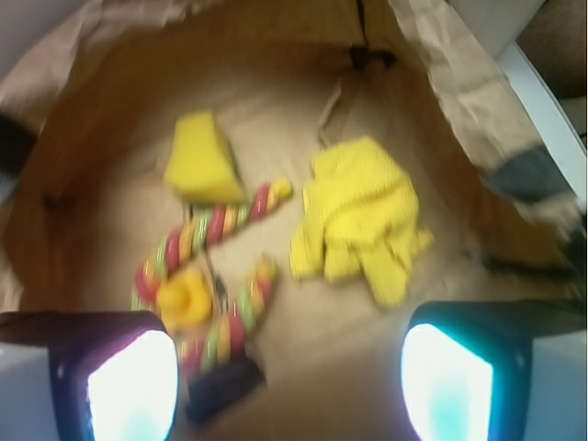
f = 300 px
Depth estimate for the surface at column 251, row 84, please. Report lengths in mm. 209 mm
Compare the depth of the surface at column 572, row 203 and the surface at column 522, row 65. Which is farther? the surface at column 522, row 65
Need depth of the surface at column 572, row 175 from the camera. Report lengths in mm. 192 mm
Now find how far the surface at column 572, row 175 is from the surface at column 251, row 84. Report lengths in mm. 235 mm
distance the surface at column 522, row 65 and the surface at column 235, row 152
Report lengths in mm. 225 mm
